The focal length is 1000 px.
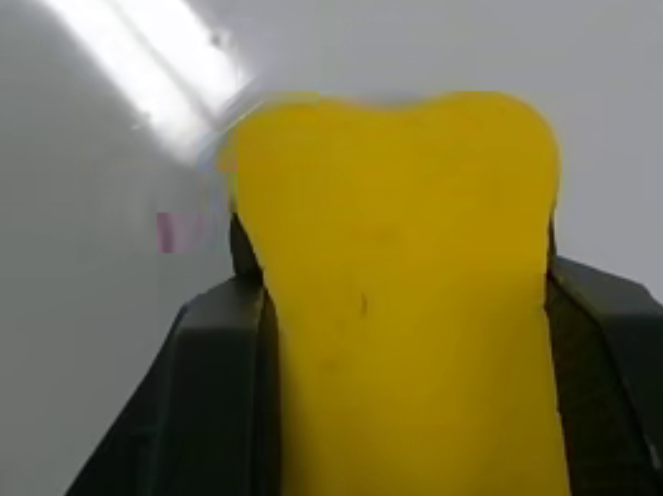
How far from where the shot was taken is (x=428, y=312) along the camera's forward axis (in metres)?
0.091

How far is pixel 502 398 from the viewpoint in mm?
87

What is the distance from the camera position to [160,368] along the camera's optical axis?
80mm

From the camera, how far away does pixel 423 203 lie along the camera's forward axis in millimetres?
96

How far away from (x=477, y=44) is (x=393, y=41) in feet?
0.033

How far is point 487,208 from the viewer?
0.318ft

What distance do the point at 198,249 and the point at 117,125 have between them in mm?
18

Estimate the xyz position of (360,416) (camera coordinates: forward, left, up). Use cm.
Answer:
(8.6, -0.2, -1.4)

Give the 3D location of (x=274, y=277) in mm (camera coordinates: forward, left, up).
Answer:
(92, 5, -3)

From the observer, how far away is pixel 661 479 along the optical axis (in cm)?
6.7

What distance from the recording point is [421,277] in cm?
9.2

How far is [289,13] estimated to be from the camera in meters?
0.121

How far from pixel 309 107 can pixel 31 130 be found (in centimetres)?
3.6

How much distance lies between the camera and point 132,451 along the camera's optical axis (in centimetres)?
7.1

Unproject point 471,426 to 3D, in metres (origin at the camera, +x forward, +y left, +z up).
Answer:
(0.086, -0.012, -0.015)
